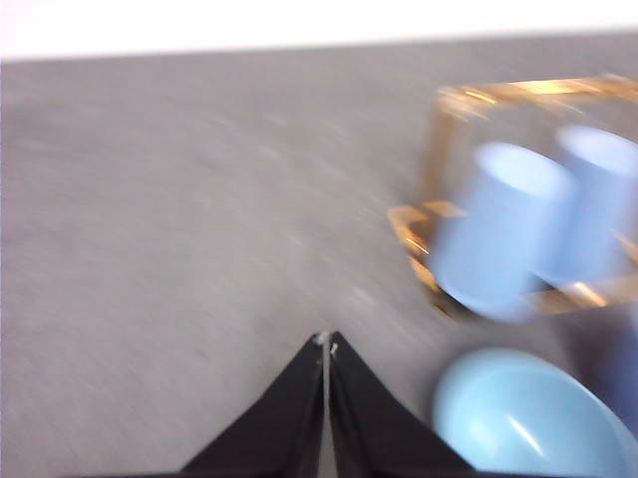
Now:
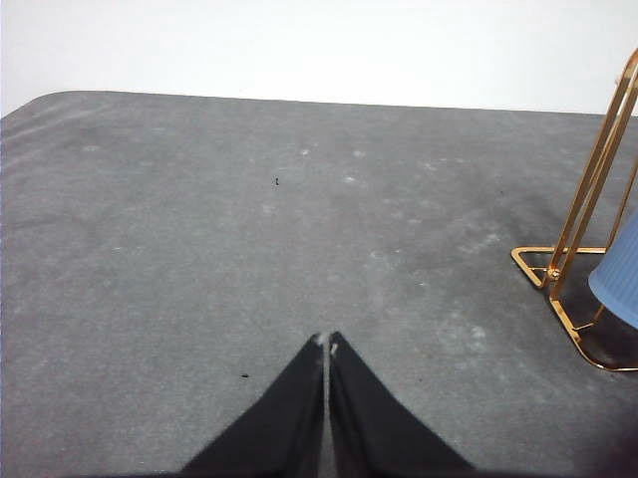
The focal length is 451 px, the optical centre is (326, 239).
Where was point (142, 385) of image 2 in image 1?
[121, 373]
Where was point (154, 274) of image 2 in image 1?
[109, 277]
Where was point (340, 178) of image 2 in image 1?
[255, 149]
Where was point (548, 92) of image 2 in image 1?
[448, 13]
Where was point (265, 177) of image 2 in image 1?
[187, 156]
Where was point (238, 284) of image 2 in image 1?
[178, 277]
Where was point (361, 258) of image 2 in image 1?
[274, 237]
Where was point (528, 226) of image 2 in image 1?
[409, 183]
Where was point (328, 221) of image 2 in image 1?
[246, 201]
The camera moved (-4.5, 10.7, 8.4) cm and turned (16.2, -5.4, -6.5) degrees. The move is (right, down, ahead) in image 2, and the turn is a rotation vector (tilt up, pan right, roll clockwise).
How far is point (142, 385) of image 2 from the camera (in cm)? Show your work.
Same point in image 1: (121, 373)
Lens distortion: small
Corrected for the turn = (121, 373) rotated by (-16.2, 5.4, 6.5) degrees = (126, 494)
Disparity in y = 494 - 385 = 109 px
Pixels from centre = 494 - 239 = 255 px
Depth = (focal length * move down - pixels from centre * move ahead) / disparity = (451 * 10.7 - 255 * 8.4) / 109 = (4825.7 - 2142) / 109 = 2683.7 / 109 = 24.6 cm
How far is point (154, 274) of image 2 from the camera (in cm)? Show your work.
Same point in image 1: (109, 277)
Lens distortion: small
Corrected for the turn = (109, 277) rotated by (-16.2, 5.4, 6.5) degrees = (138, 384)
Disparity in y = 384 - 274 = 110 px
Pixels from centre = 384 - 239 = 145 px
Depth = (focal length * move down - pixels from centre * move ahead) / disparity = (451 * 10.7 - 145 * 8.4) / 110 = (4825.7 - 1218) / 110 = 3607.7 / 110 = 32.8 cm
